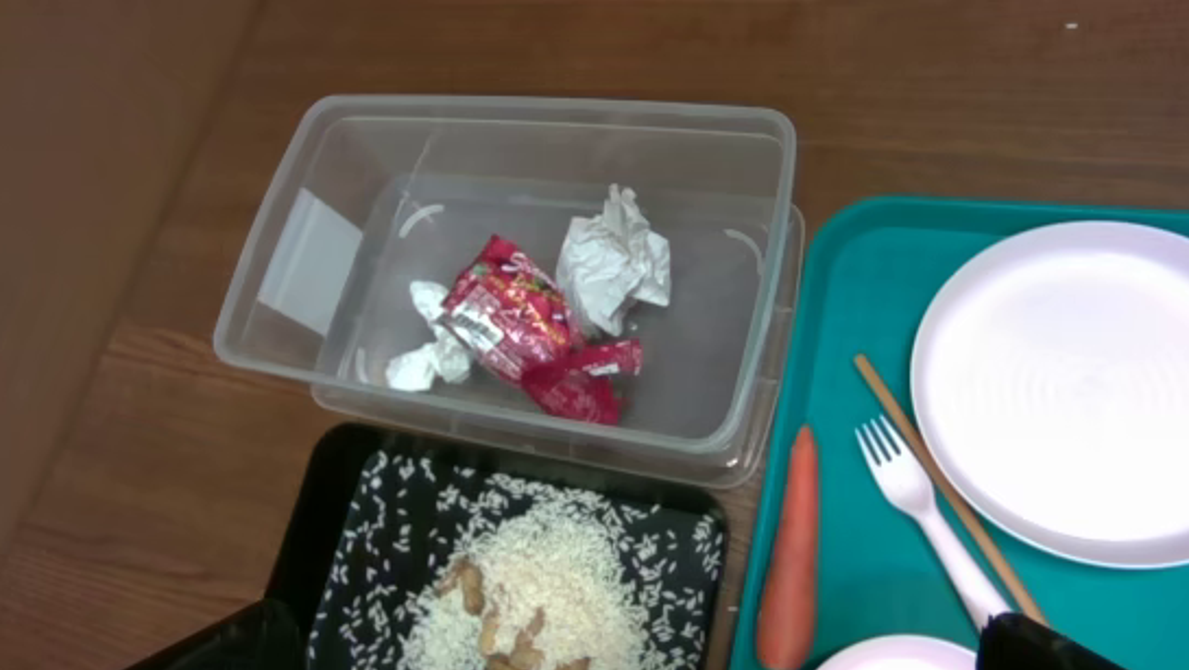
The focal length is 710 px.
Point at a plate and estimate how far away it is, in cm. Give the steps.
Position in the image: (1122, 398)
Edge pixels: (1119, 223), (1119, 566)
Apparent size = 566 − 223 = 343 px
Actual size ≈ 18.4 cm
Distance = focal length × actual size / apparent size = 710 × 18.4 / 343 = 38.1 cm
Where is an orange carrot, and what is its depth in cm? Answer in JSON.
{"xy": [786, 618], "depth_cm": 36.0}
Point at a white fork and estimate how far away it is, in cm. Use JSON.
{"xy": [897, 474], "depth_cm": 38.4}
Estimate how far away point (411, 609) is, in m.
0.436
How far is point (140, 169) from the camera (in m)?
0.587
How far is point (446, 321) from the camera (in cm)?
42.4
